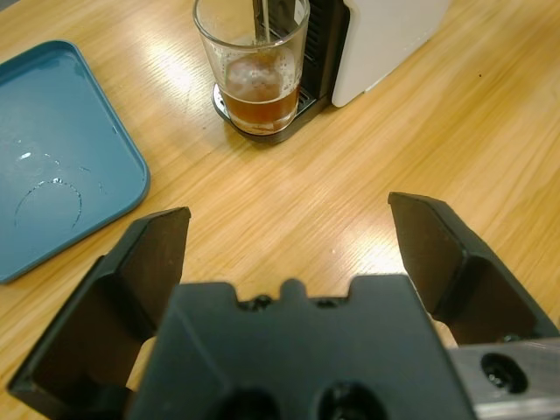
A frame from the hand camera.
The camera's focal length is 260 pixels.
Estimate the distance from the camera to the coffee at 258,88.
Options: 185 mm | 87 mm
185 mm

Measure how far the surface at 370,267 and the coffee at 258,88 are from each other.
Options: 432 mm | 268 mm | 166 mm
166 mm

Give me the depth of the surface at 276,189.
Options: 171 mm | 342 mm | 242 mm | 121 mm
242 mm

Could you work out the distance between the surface at 535,33 and the surface at 475,152?
Options: 47 mm | 232 mm | 136 mm | 80 mm
232 mm

depth of the surface at 540,40
Options: 457 mm | 316 mm | 219 mm
316 mm

Distance from camera: which is greater, the surface at 370,267 or the surface at 475,152?
Options: the surface at 475,152 | the surface at 370,267
the surface at 475,152

